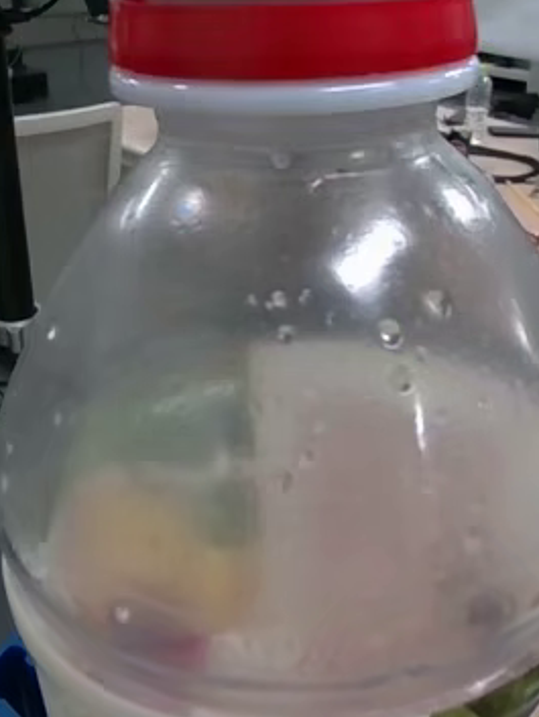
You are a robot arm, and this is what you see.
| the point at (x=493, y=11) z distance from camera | 5855 millimeters |
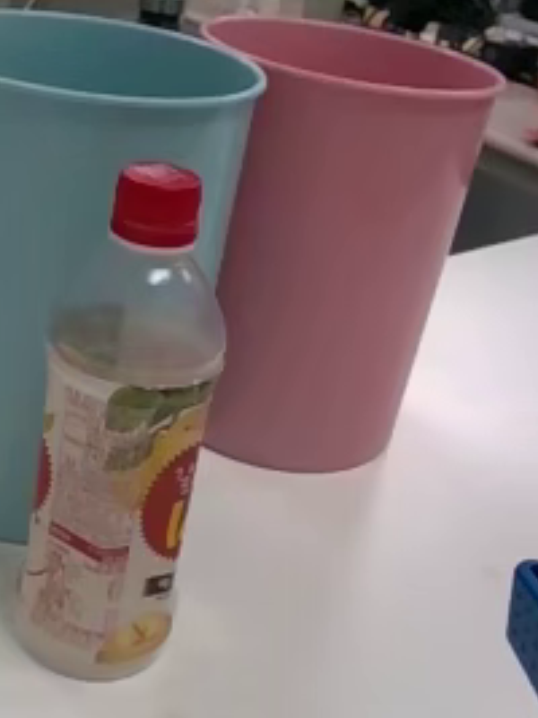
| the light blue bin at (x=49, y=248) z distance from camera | 423 millimeters |
